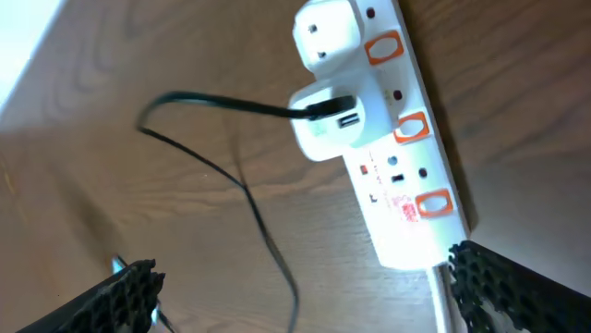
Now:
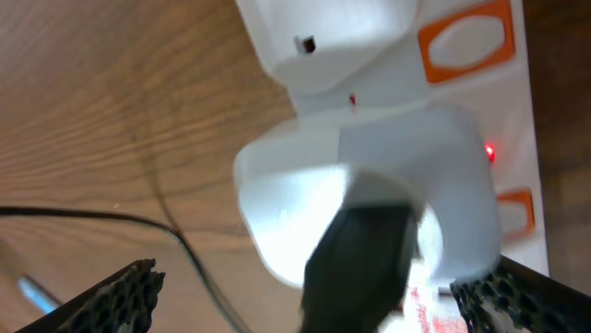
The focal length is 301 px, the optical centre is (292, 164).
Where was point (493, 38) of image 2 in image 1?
[393, 43]
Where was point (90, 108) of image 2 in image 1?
[202, 108]
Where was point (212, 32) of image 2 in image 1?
[278, 57]
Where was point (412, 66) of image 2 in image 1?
[363, 57]
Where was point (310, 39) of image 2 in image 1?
[322, 50]
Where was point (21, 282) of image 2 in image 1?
[113, 260]
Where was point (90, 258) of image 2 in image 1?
[177, 226]
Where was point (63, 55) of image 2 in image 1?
[192, 78]
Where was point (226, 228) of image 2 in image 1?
[278, 178]
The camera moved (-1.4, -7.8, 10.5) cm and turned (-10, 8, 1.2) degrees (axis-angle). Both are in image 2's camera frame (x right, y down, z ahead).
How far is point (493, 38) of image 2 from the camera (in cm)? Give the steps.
Same point in image 1: (393, 43)
Lens distortion: small
Without the rotation = (393, 43) rotated by (10, -8, -1.2) degrees = (352, -19)
Disparity in x = 352 - 493 = -141 px
Pixels from centre = 352 - 292 = 60 px
Depth = (focal length * move right - pixels from centre * move ahead) / disparity = (301 * (-1.4) - 60 * 10.5) / (-141) = (-421.4 - 630) / (-141) = -1051.4 / (-141) = 7.5 cm
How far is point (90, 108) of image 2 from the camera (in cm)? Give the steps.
Same point in image 1: (202, 108)
Lens distortion: small
Without the rotation = (202, 108) rotated by (10, -8, -1.2) degrees = (146, 49)
Disparity in y = 49 - 108 = -59 px
Pixels from centre = 49 - 164 = -115 px
Depth = (focal length * move down - pixels from centre * move ahead) / disparity = (301 * (-7.8) - (-115) * 10.5) / (-59) = (-2347.8 - (-1207.5)) / (-59) = -1140.3 / (-59) = 19.3 cm
